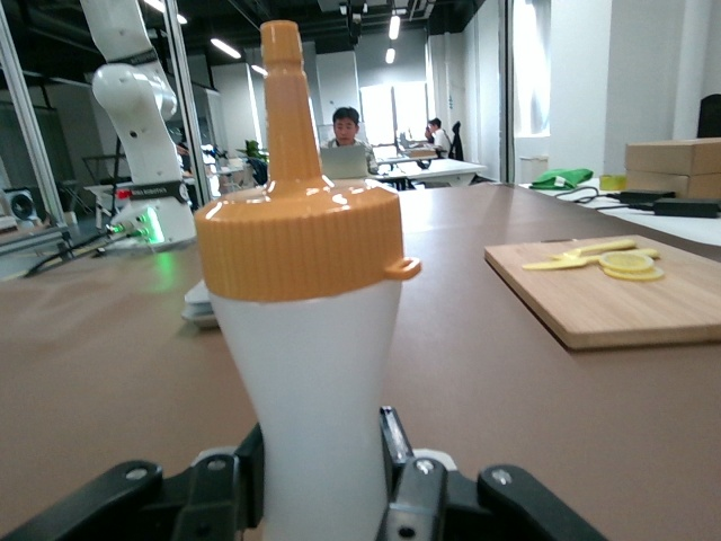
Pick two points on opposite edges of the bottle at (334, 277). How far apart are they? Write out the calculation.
Real size ≈ 4.7 cm
Endpoints: (213, 305), (416, 259)
Size in the image = √((416 − 213)² + (305 − 259)²) = 208 px
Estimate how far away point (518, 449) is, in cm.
26.3
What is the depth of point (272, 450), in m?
0.11
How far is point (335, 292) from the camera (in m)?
0.09
